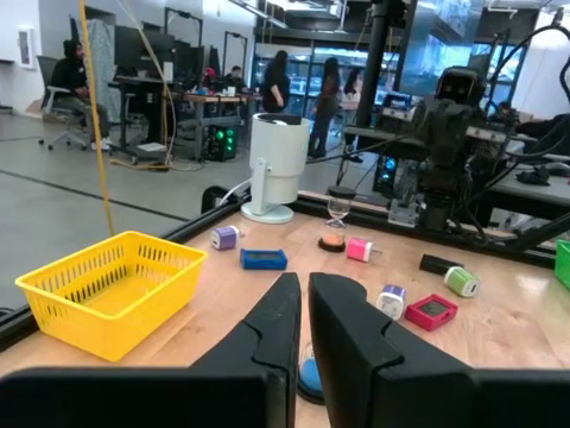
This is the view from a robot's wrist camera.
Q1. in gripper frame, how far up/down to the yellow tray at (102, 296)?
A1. Down: 16.6cm.

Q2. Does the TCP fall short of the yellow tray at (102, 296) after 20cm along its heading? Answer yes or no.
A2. Yes.

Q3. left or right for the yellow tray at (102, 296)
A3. left

